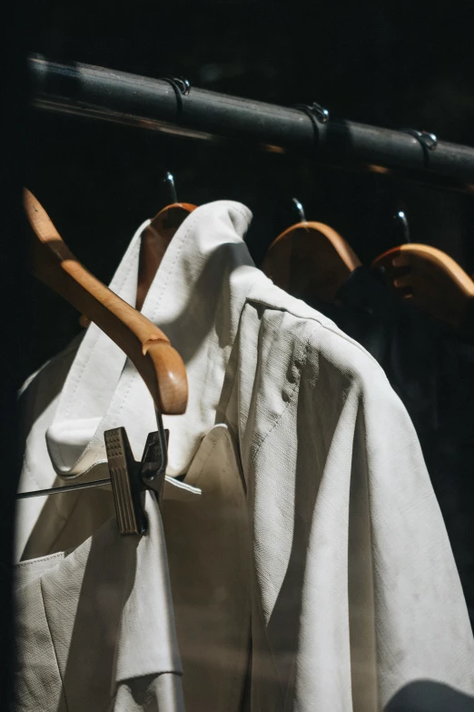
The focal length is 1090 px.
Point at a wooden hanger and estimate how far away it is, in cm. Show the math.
Position in the image: (109, 312)
Edge pixels: (24, 194), (185, 408)
Size in the image = √((185 − 24)² + (408 − 194)²) = 268 px
Actual size ≈ 22.4 cm
Distance from the camera = focal length × actual size ÷ size in the image = 1090 × 22.4 ÷ 268 = 91.1 cm
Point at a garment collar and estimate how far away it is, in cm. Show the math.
Position in the image: (188, 324)
Edge pixels: (74, 476), (245, 209)
Size in the image = √((245 − 74)² + (476 − 209)²) = 317 px
Actual size ≈ 30.6 cm
Distance from the camera = focal length × actual size ÷ size in the image = 1090 × 30.6 ÷ 317 = 105.2 cm
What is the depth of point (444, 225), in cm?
132.9
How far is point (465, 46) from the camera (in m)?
1.261
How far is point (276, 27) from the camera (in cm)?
127.1
